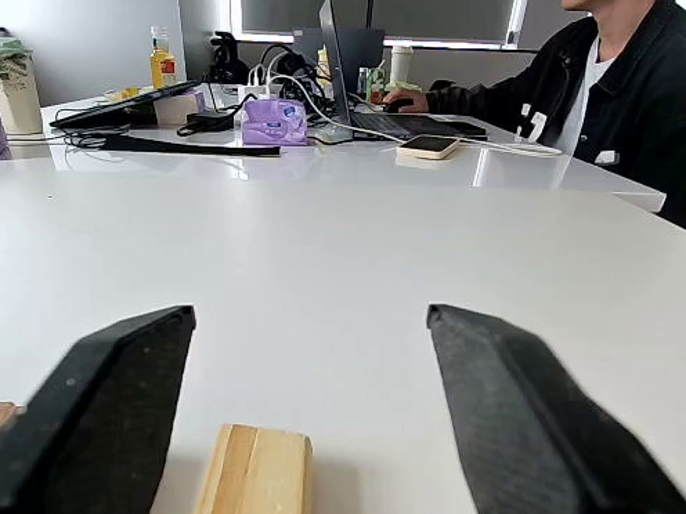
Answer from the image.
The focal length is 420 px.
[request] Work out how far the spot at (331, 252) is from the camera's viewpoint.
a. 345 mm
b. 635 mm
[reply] a
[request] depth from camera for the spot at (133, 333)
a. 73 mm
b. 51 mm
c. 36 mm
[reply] a
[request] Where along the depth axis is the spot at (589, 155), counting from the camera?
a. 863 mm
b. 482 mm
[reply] a
